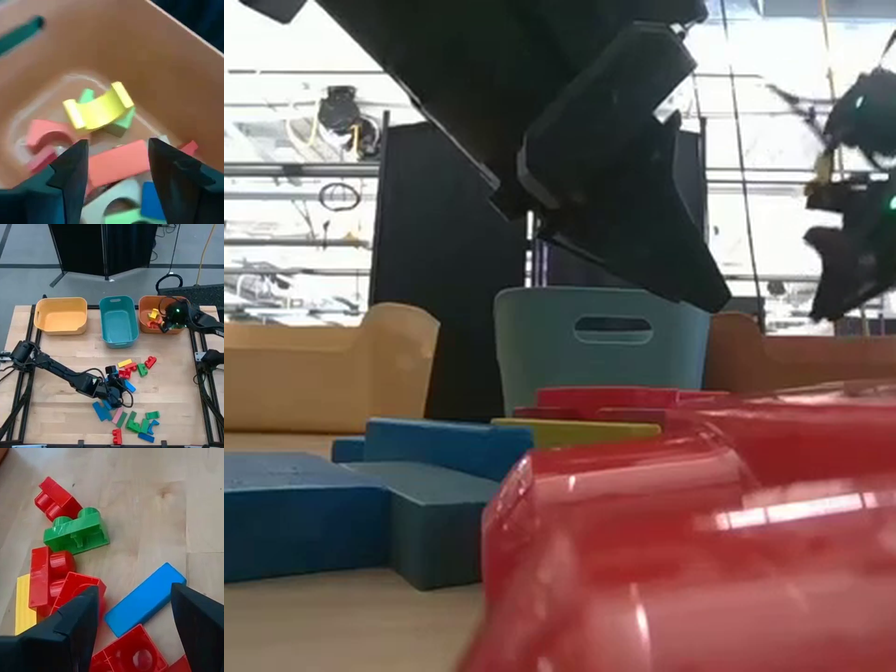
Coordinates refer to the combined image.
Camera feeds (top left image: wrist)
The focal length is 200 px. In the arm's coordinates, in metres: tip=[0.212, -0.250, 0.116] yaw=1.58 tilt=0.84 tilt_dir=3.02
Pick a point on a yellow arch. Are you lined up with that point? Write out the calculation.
Yellow arch: pixel (98, 107)
Where the gripper would land if it went straight down: (97, 174)
Offset right in the picture ≈ -0.001 m
Offset up in the picture ≈ 0.056 m
Picture right, in the arm's axes = (cos(yaw), sin(yaw)) = (cos(1.58), sin(1.58)) = (-0.009, 1.000)
Picture up, in the arm's axes = (-sin(yaw), cos(yaw)) = (-1.000, -0.009)
Move = offset right · picture right + offset up · picture up = -0.001 · (-0.009, 1.000) + 0.056 · (-1.000, -0.009) = (-0.056, -0.002) m
Target = tip + move = (0.212, -0.250) + (-0.056, -0.002) = (0.156, -0.252) m
Distance to move = √((-0.056)² + (-0.002)²) = 0.056 m
Lined up (within 0.02 m)? 0.056 ≥ 0.02, so no
